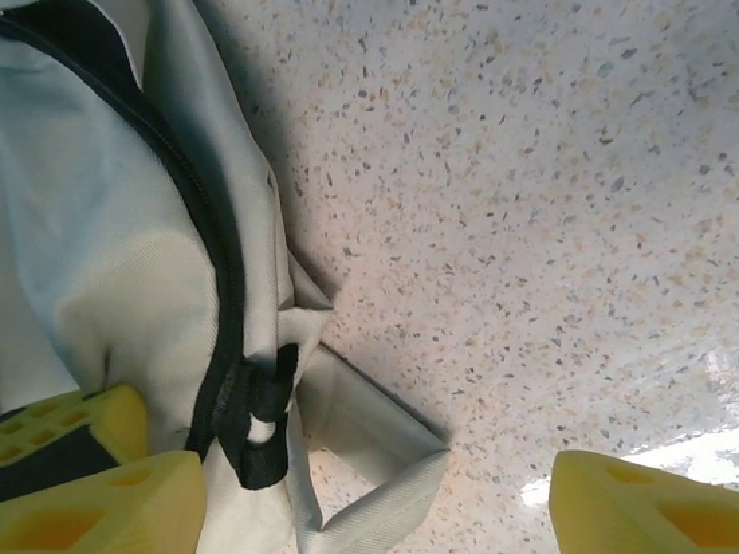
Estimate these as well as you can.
(1) Quick one: depth of the beige tag at (366, 503)?
A) 12 in
B) 7 in
Solution: B) 7 in
(2) Tell me whether the black zip at (212, 264) is closer to the camera than point (227, 58).
A) No
B) Yes
Solution: B) Yes
(3) Hey, which is nearer the camera, point (388, 289) or point (681, 3)?
A) point (388, 289)
B) point (681, 3)
Solution: B) point (681, 3)
(4) The black zip at (212, 264) to point (723, 384), how far?
A) 5 in
B) 9 in
C) 6 in
Solution: C) 6 in
